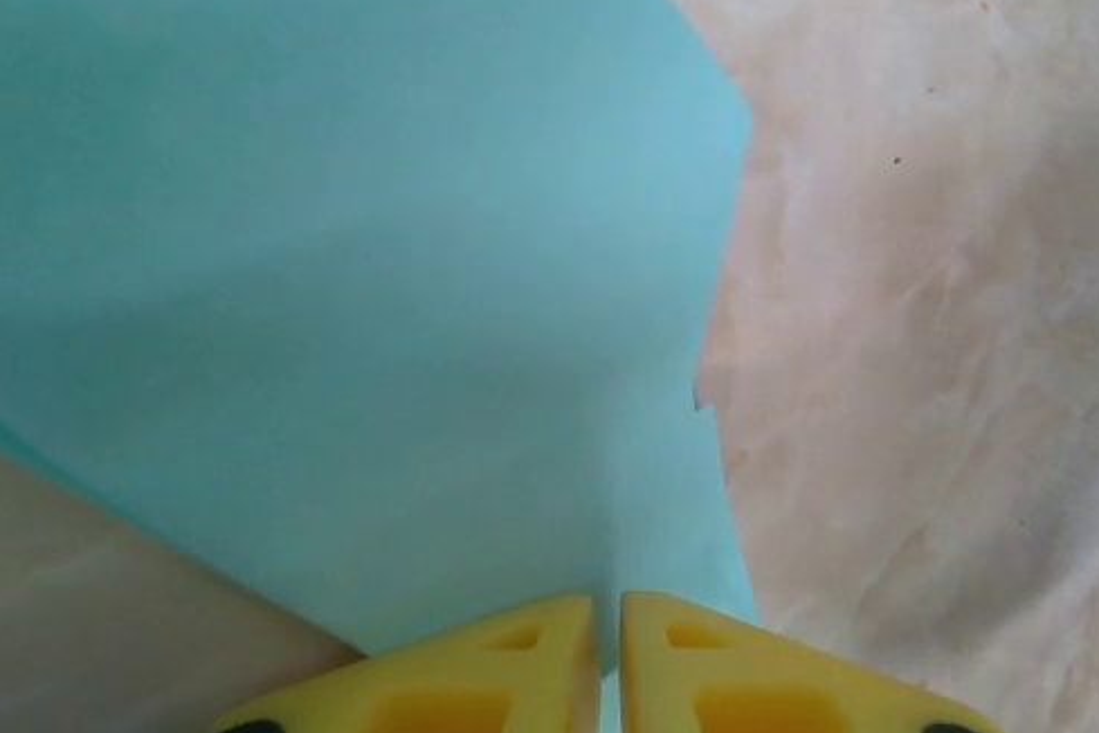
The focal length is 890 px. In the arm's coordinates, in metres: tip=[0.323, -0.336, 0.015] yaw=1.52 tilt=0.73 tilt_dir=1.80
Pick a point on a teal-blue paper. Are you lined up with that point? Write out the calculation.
Teal-blue paper: pixel (318, 149)
Spot straight below the gripper: (602, 631)
Offset right in the picture ≈ -0.027 m
Offset up in the picture ≈ 0.052 m
Picture right, in the arm's axes = (cos(yaw), sin(yaw)) = (cos(1.52), sin(1.52)) = (0.051, 0.999)
Picture up, in the arm's axes = (-sin(yaw), cos(yaw)) = (-0.999, 0.051)
Move = offset right × picture right + offset up × picture up = -0.027 × (0.051, 0.999) + 0.052 × (-0.999, 0.051) = (-0.053, -0.024) m
New position = tip + move = (0.323, -0.336) + (-0.053, -0.024) = (0.270, -0.360) m
Length of the move = √((-0.053)² + (-0.024)²) = 0.058 m
Lined up (within 0.02 m)? 0.058 ≥ 0.02, so no
